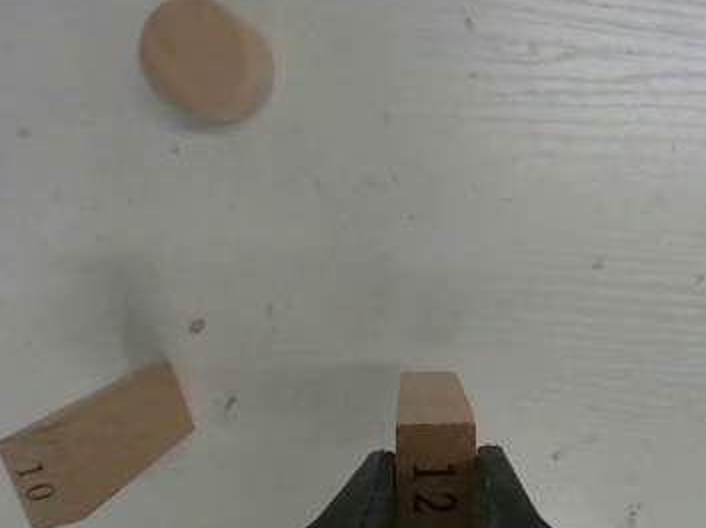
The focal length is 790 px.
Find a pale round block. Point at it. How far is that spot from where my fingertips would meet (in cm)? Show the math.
Where the fingertips would meet: pixel (440, 466), depth ≈ 14.9 cm
Pale round block: pixel (205, 59), depth ≈ 20.9 cm
Forward = object depth - fingertip depth = 20.9 - 14.9 = 6.0 cm
Right of the fingertips ≈ -6.5 cm
Down from the fingertips ≈ -10.0 cm
Distance = √(forward² + right² + down²) = √(6.0² + (-6.5)² + (-10.0)²) = 13.4 cm
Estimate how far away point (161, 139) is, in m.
0.24
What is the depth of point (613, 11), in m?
0.23
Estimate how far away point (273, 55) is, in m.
0.24
